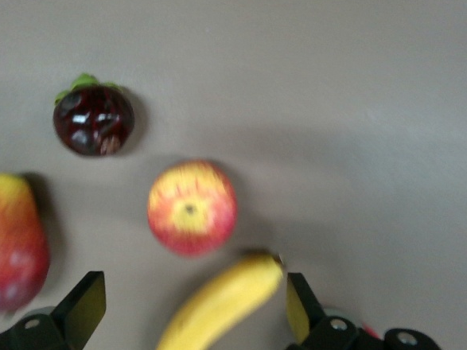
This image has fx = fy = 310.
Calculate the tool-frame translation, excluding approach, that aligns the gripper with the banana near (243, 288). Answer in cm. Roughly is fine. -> 3 cm right, then 4 cm down
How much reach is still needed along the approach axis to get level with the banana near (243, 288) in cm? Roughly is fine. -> 9 cm
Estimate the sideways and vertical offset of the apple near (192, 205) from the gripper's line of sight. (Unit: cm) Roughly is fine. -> 1 cm left, then 3 cm up
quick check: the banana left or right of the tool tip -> right
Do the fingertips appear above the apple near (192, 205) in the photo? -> no
